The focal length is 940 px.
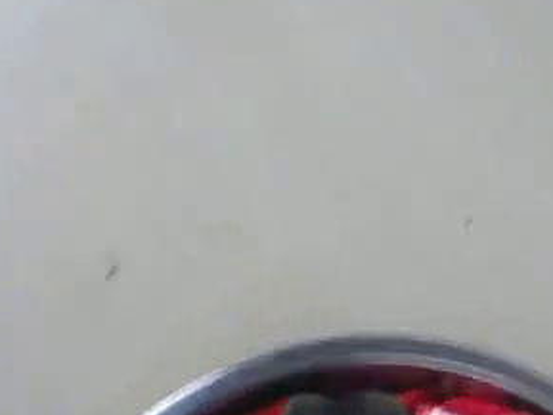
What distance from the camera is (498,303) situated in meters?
0.33

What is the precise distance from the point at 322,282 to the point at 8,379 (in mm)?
106

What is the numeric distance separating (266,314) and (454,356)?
68mm

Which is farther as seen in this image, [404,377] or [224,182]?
[224,182]

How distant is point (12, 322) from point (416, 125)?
0.502ft

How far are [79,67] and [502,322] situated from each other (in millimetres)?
171

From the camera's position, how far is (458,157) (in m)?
0.34

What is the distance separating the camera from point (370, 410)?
109 mm

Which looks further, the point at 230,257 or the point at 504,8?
the point at 504,8

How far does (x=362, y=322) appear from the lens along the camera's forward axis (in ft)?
1.06

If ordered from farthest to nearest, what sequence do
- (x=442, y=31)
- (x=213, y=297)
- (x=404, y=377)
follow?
(x=442, y=31) > (x=213, y=297) > (x=404, y=377)

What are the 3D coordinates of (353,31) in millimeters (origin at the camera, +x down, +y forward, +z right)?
(-64, 343, 28)

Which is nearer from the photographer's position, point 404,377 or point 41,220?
point 404,377

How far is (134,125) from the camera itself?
0.33m

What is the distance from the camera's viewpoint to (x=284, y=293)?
0.32m

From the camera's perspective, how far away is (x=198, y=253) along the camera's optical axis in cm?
32.3

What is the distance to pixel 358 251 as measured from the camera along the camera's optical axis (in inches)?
12.90

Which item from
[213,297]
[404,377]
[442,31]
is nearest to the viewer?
[404,377]

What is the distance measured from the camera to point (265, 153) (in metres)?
0.33

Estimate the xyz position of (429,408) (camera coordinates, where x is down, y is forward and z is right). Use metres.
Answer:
(0.063, 0.293, 0.048)

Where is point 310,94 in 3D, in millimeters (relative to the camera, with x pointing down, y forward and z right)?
(-40, 337, 12)

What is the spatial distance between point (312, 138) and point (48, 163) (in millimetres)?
90

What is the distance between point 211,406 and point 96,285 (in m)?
0.07
